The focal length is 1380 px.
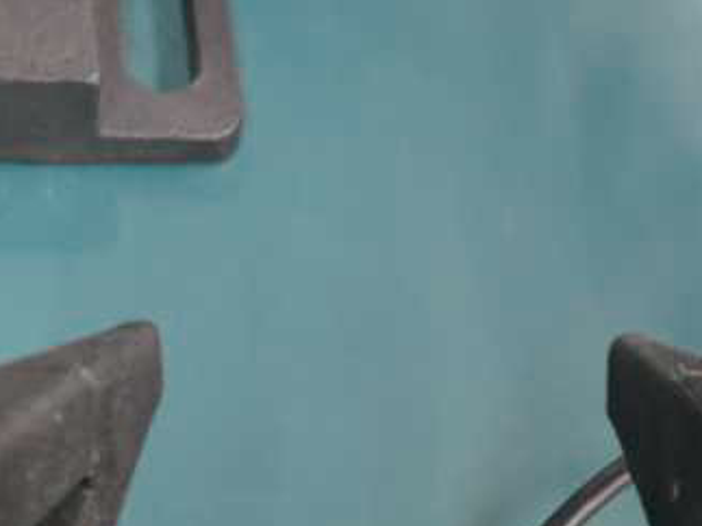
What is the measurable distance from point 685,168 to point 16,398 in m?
0.249

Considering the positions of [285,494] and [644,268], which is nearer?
[285,494]

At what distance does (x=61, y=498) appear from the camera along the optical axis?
138 mm

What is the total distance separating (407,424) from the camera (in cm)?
28.6

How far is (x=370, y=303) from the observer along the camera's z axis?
301mm

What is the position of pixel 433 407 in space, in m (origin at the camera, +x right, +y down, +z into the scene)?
(0.017, 0.030, 0.290)

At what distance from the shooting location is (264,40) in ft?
1.103

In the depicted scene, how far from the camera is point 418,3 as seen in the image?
1.171ft

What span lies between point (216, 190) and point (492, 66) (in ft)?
0.281

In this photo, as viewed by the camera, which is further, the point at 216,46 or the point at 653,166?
the point at 653,166

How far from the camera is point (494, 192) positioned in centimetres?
32.8

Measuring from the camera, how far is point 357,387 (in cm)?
28.8

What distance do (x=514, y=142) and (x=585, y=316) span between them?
5.0 cm

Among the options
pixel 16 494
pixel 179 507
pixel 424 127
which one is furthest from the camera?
pixel 424 127

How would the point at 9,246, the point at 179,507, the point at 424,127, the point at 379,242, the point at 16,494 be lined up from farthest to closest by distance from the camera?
the point at 424,127 > the point at 379,242 > the point at 9,246 > the point at 179,507 > the point at 16,494

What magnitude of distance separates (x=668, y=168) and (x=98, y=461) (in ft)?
0.766

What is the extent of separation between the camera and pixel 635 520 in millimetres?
288

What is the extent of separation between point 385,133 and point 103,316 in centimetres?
8.5

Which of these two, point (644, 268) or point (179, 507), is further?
point (644, 268)

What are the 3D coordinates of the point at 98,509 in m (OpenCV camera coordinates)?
(-0.026, 0.026, 0.146)

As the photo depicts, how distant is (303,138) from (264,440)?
7.9cm

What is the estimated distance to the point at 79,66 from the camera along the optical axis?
0.927ft

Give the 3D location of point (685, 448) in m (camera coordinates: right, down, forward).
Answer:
(0.033, 0.018, 0.136)
